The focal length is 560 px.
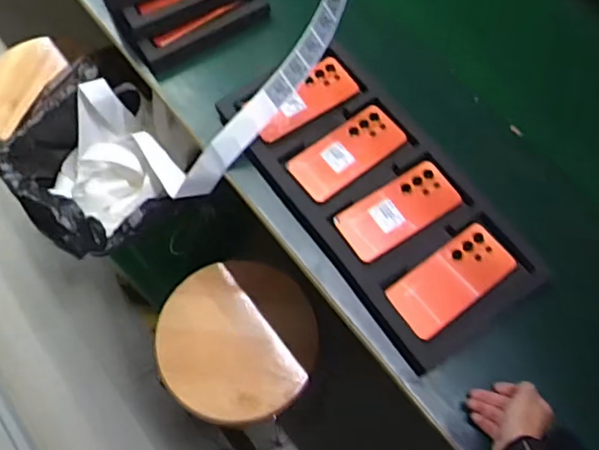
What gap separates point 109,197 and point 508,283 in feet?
2.429

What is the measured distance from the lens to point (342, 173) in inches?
31.76

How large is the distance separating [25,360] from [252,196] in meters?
0.942

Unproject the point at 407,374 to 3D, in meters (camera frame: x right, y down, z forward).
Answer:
(0.137, 0.190, 0.720)

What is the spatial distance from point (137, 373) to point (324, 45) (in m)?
1.015

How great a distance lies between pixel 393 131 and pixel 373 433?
489 millimetres

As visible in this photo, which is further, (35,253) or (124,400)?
(35,253)

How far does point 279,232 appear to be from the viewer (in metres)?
0.802

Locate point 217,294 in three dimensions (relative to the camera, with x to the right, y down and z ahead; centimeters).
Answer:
(-15.0, 12.8, 102.6)

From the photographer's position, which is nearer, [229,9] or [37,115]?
[229,9]

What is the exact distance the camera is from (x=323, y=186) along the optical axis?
2.620 feet

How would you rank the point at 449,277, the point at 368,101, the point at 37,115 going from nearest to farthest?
1. the point at 449,277
2. the point at 368,101
3. the point at 37,115

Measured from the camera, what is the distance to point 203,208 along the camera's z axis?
3.828ft

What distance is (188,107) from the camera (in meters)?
0.908

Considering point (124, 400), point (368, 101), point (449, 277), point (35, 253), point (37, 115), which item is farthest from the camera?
point (35, 253)

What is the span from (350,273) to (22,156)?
677mm

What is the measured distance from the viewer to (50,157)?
1.106 metres

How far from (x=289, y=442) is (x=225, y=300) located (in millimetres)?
534

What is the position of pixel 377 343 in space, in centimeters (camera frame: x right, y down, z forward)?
(10.1, 15.4, 73.6)

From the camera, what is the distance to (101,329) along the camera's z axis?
4.768ft

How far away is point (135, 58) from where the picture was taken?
2.959ft

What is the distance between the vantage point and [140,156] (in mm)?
1013

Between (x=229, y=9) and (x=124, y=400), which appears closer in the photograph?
(x=229, y=9)
